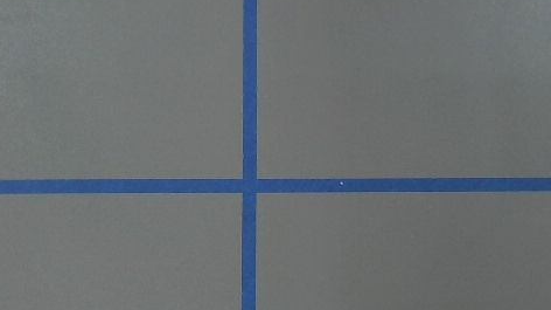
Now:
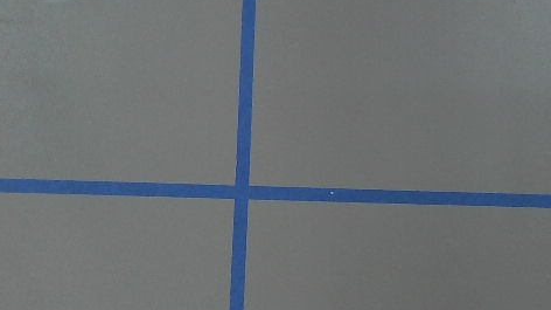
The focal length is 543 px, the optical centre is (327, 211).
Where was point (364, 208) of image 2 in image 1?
[375, 198]
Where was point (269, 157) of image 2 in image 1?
[276, 149]
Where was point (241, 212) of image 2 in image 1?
[249, 206]
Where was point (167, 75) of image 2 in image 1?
[169, 68]
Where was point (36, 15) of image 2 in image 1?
[33, 12]
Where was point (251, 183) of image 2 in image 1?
[259, 176]
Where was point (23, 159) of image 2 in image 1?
[26, 159]
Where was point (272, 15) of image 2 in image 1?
[274, 3]
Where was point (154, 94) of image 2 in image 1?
[157, 88]
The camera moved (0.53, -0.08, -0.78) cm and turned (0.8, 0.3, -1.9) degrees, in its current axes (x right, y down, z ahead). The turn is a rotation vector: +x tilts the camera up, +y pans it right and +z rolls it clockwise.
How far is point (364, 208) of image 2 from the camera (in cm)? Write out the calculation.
In image 1: (375, 198)
Lens distortion: small
Corrected for the turn = (375, 198) rotated by (-0.8, -0.3, 1.9) degrees = (372, 207)
Shift in x = 372 - 364 = 8 px, too small to triangulate
Depth by eye ≈ 39.5 cm
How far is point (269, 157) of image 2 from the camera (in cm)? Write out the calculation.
In image 1: (276, 149)
Lens distortion: small
Corrected for the turn = (276, 149) rotated by (-0.8, -0.3, 1.9) degrees = (275, 155)
Shift in x = 275 - 269 = 6 px, too small to triangulate
Depth by eye ≈ 39.5 cm
